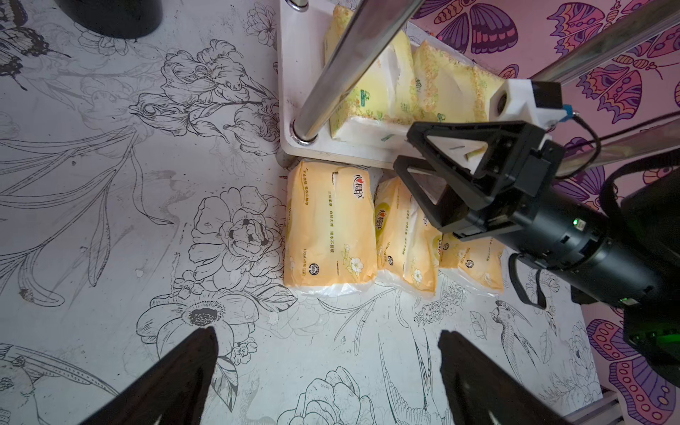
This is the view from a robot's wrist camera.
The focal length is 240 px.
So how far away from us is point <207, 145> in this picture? 26 centimetres
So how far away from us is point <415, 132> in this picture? 19 centimetres
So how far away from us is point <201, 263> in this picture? 23 centimetres
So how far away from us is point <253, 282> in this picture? 25 centimetres
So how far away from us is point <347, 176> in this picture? 28 centimetres
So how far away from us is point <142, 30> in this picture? 25 centimetres
